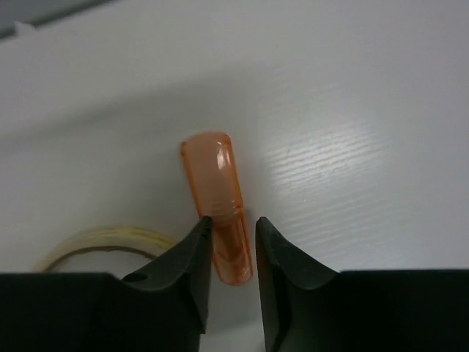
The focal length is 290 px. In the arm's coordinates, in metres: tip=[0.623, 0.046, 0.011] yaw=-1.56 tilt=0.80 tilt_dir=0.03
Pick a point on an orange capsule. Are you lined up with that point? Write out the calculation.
Orange capsule: at (212, 165)
Spot straight below the gripper: (234, 220)
Error right in the image ≈ -0.012 m
Error up in the image ≈ 0.030 m
Image right, in the arm's axes = (cos(yaw), sin(yaw)) = (cos(-1.56), sin(-1.56)) = (0.011, -1.000)
Image up, in the arm's axes = (-sin(yaw), cos(yaw)) = (1.000, 0.011)
Move = error right * image right + error up * image up = -0.012 * (0.011, -1.000) + 0.030 * (1.000, 0.011) = (0.030, 0.012) m
Goal = tip + move = (0.623, 0.046) + (0.030, 0.012) = (0.653, 0.058) m
Distance to move = sqrt(0.030^2 + 0.012^2) = 0.032 m
Lined up (within 0.02 m)? 0.032 >= 0.02, so no
